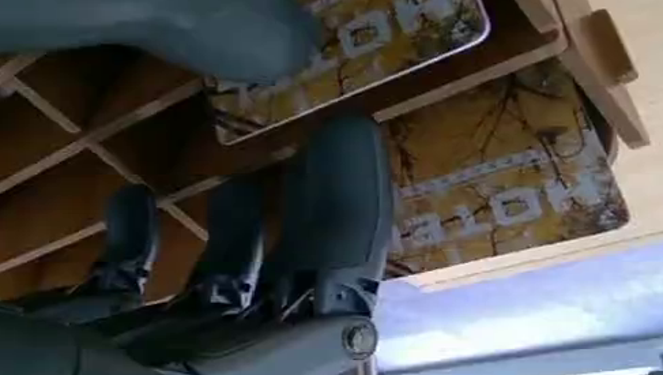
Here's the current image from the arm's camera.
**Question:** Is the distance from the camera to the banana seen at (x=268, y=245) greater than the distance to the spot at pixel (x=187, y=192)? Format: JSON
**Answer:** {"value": null}

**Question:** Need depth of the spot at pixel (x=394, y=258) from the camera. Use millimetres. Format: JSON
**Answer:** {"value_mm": 162}

